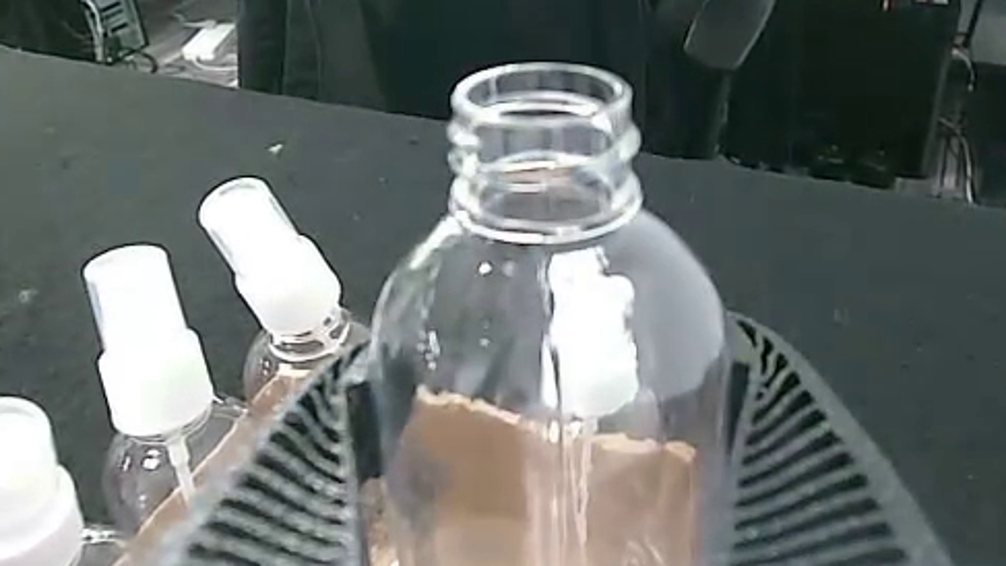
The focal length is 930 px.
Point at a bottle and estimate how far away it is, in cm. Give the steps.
Location: (550, 354)
Edges: (372, 376), (726, 376)
Apparent size = 726 - 372 = 354 px
Real size ≈ 4.2 cm
Distance from the camera = focal length * real size / apparent size = 930 * 4.2 / 354 = 11.0 cm
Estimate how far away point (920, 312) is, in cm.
38.3
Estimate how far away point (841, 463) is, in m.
0.096
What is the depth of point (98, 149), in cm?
49.4
